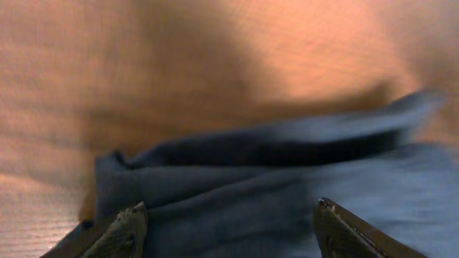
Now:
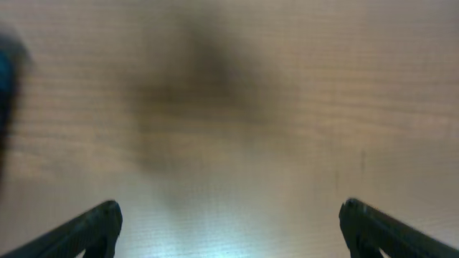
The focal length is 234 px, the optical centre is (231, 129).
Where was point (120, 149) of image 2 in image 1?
[8, 175]
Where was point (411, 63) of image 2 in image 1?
[444, 88]
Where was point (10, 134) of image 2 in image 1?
out of view
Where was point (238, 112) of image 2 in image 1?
[227, 128]
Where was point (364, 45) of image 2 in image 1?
[397, 57]
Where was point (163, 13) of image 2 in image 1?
out of view
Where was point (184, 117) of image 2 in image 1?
[140, 127]
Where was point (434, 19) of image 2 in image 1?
out of view
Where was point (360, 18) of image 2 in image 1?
[396, 21]
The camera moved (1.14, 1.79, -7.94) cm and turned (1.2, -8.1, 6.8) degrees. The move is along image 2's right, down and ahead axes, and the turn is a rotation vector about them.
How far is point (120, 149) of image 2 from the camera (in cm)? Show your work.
Same point in image 1: (8, 175)
Lens distortion: small
With the camera's turn undone = (8, 175) rotated by (-1.2, 8.1, -6.8) degrees = (69, 196)
Disparity in x = 69 - 120 = -51 px
Pixels from centre = 69 - 231 = -162 px
Depth = (focal length · move right - pixels from centre · move ahead) / disparity = (234 · 1.14 - (-162) · (-7.94)) / (-51) = (266.76 - 1286.28) / (-51) = -1019.52 / (-51) = 20.0 cm
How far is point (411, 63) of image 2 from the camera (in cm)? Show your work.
Same point in image 1: (444, 88)
Lens distortion: small
With the camera's turn undone = (444, 88) rotated by (-1.2, 8.1, -6.8) degrees = (505, 56)
Disparity in x = 505 - 411 = 94 px
Pixels from centre = 505 - 231 = 274 px
Depth = (focal length · move right - pixels from centre · move ahead) / disparity = (234 · 1.14 - 274 · (-7.94)) / 94 = (266.76 - (-2175.56)) / 94 = 2442.32 / 94 = 26.0 cm
